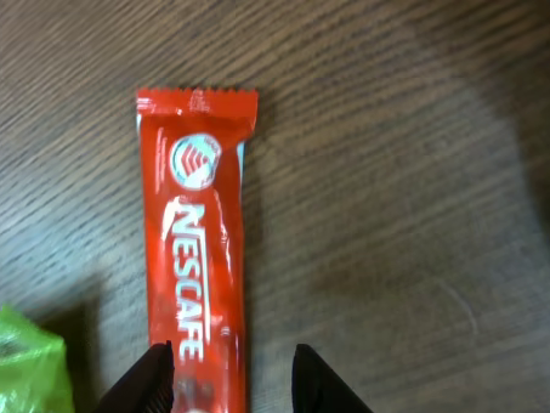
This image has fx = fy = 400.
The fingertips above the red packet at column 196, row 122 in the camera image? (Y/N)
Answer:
N
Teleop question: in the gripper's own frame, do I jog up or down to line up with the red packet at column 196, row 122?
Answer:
up
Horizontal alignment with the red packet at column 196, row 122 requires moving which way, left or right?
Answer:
left
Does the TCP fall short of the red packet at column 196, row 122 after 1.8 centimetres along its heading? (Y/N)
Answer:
Y
